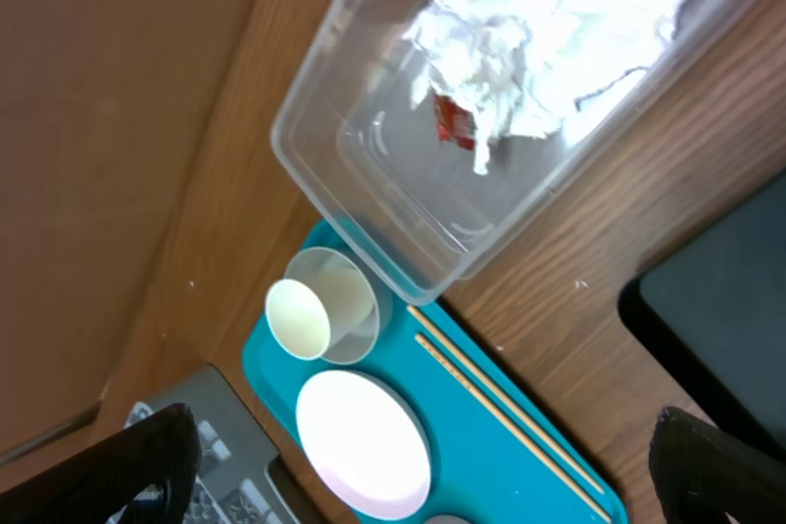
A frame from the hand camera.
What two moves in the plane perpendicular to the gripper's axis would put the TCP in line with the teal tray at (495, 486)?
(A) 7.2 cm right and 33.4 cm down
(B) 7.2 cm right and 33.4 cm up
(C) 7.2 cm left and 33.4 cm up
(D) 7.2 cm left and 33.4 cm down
A
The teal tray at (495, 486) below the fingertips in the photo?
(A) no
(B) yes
B
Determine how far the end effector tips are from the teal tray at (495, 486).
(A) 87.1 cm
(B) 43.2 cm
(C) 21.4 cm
B
